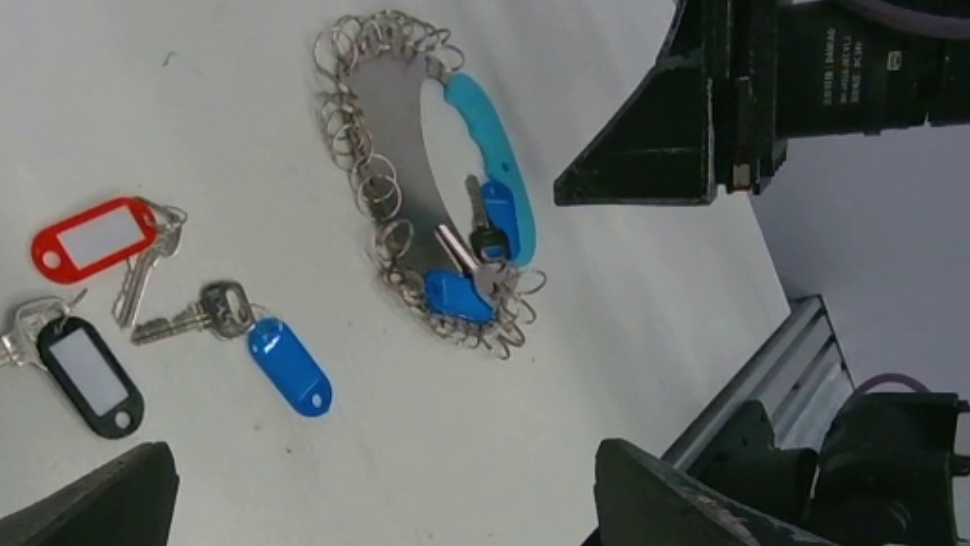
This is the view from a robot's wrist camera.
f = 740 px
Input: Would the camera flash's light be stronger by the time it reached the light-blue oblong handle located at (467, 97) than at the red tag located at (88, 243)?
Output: no
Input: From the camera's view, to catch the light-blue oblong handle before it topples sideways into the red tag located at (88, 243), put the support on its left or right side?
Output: left
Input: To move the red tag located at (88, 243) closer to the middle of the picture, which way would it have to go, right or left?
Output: right
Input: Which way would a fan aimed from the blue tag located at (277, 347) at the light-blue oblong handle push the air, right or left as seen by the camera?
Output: right
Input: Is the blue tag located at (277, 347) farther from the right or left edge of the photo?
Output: right
